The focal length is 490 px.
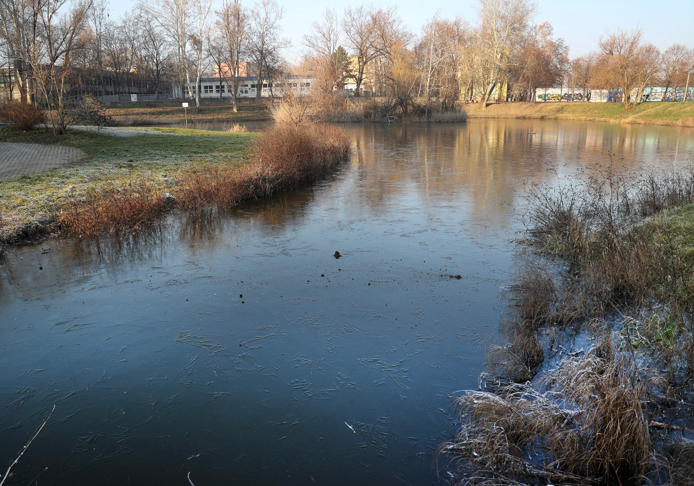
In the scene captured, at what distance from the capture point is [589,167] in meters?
18.2

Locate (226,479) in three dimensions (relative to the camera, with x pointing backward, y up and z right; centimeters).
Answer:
(-412, -199, -101)

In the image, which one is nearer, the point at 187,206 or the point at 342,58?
the point at 187,206

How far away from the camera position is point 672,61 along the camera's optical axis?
59.0m

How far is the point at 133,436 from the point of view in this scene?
181 inches

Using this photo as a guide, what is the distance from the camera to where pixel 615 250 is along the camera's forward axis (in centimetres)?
750

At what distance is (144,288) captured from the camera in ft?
26.0

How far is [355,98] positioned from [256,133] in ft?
86.7

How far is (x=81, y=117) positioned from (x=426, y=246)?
925 inches

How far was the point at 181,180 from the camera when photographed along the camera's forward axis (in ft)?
45.0

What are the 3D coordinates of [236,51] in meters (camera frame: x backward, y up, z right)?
(-56.69, 22.13, -12.74)

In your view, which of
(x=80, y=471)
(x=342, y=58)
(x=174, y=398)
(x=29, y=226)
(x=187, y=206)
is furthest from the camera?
(x=342, y=58)

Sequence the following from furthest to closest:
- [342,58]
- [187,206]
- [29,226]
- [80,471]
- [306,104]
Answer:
[342,58], [306,104], [187,206], [29,226], [80,471]

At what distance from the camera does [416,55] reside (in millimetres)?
59969

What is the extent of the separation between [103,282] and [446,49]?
56.3 m

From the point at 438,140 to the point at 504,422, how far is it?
2758 centimetres

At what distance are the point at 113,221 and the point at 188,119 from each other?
39.7 meters

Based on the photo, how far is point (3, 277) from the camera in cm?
813

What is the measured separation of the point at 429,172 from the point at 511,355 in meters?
14.0

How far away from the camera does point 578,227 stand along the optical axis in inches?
360

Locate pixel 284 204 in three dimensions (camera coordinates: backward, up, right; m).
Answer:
(-14.04, 1.09, -1.80)

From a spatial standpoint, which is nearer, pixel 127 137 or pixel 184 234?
pixel 184 234

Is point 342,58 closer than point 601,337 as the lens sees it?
No
